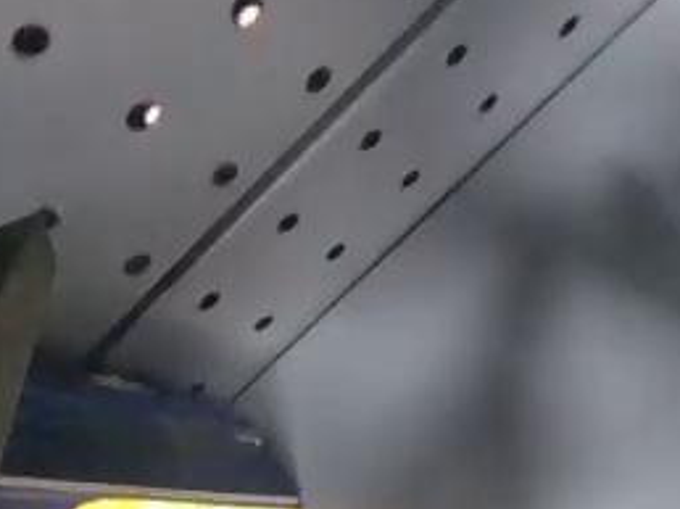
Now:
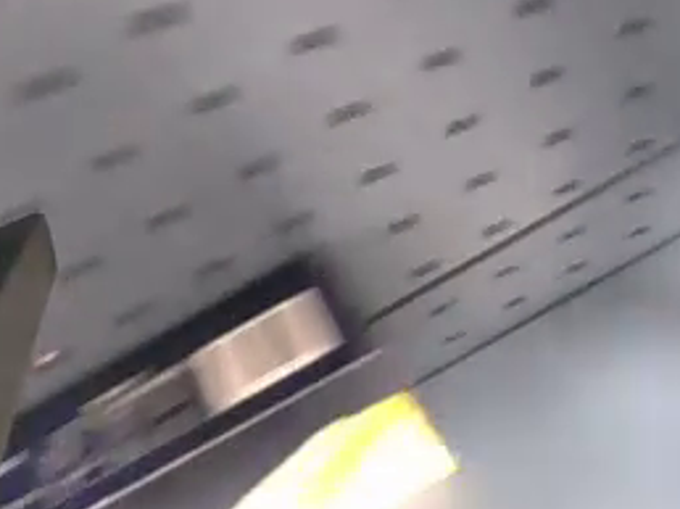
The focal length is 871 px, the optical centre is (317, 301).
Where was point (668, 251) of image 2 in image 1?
[553, 116]
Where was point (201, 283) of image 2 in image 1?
out of view
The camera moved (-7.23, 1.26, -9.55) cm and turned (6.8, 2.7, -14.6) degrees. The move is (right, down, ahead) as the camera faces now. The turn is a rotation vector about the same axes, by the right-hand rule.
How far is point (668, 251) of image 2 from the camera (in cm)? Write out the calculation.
In image 1: (553, 116)
Lens distortion: small
Without the rotation = (553, 116) rotated by (-6.8, -2.7, 14.6) degrees = (532, 281)
Parallax in x = 532 - 668 = -136 px
Pixels from centre = 532 - 317 = 215 px
Depth = (focal length * move right - pixels from centre * move ahead) / parallax = (871 * (-7.23) - 215 * (-9.55)) / (-136) = (-6297.33 - (-2053.25)) / (-136) = -4244.08 / (-136) = 31.2 cm
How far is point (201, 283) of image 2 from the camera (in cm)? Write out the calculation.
In image 1: out of view, so can't triangulate
Depth by eye ≈ 23.5 cm
